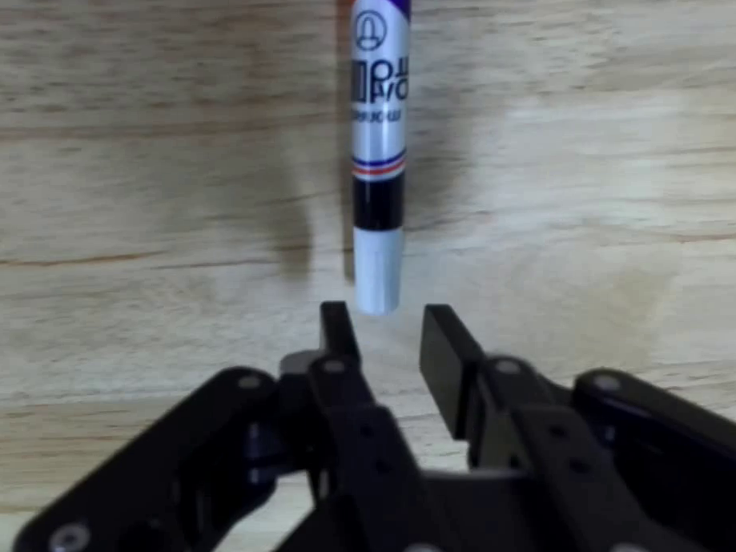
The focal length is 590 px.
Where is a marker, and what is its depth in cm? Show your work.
Pixel: (380, 134)
Endpoints: (351, 149), (405, 149)
Span in the image = 405 − 351 = 54 px
Actual span ≈ 1.4 cm
Distance from the camera = focal length × actual span ÷ span in the image = 590 × 1.4 ÷ 54 = 15.3 cm
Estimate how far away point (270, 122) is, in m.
0.172
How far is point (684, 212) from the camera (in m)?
0.195
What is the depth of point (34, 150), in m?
0.170
